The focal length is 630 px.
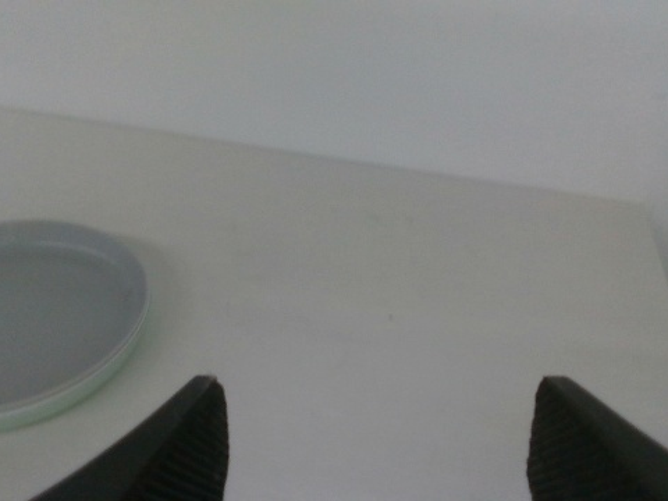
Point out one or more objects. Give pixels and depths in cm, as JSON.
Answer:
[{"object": "grey bowl", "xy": [10, 306], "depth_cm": 45.4}]

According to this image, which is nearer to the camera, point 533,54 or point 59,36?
point 533,54

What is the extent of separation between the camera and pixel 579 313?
497 mm

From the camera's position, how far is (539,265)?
0.544 m

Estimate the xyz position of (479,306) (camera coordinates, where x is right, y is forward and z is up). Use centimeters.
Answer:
(11.5, 49.6, -4.5)

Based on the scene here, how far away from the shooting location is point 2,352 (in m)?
0.423

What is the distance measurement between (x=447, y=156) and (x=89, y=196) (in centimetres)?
34.5

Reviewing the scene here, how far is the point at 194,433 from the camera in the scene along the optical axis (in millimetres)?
96

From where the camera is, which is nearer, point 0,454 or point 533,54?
point 0,454

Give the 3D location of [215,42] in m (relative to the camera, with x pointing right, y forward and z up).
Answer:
(-0.113, 0.605, 0.198)

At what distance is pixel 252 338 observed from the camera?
45.6 centimetres

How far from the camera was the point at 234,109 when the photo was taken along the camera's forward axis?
647 millimetres

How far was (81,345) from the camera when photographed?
433 millimetres

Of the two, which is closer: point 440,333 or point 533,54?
point 440,333

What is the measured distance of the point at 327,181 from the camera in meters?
0.627

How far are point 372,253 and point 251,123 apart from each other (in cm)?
21.1

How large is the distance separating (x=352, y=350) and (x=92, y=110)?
15.85 inches

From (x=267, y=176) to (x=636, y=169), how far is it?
36.4 centimetres
